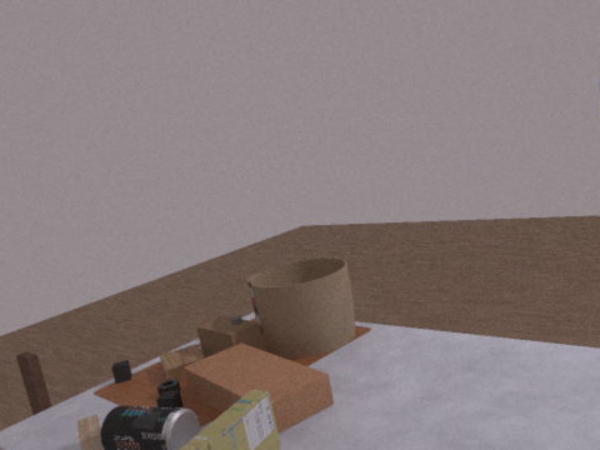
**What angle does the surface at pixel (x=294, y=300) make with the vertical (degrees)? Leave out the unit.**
1

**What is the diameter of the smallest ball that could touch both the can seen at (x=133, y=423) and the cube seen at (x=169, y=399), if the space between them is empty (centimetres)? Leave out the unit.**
6

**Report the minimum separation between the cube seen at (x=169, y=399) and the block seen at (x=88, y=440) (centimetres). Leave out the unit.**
9

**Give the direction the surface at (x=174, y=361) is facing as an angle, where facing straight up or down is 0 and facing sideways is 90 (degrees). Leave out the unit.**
2

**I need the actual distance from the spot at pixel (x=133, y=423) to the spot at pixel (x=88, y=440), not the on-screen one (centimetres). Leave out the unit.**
8

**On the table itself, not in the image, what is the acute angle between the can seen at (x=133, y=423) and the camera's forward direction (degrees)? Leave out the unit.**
60

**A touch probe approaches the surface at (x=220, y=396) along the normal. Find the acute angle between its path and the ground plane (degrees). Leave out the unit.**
0

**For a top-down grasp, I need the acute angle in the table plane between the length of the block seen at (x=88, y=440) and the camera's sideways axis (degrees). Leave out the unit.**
69

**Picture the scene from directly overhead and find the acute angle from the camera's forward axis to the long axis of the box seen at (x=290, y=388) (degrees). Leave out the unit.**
33

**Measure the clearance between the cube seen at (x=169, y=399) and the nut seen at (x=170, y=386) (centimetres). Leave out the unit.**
4

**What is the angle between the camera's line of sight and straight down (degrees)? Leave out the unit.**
81

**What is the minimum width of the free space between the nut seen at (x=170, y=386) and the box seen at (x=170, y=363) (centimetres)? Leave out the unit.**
3

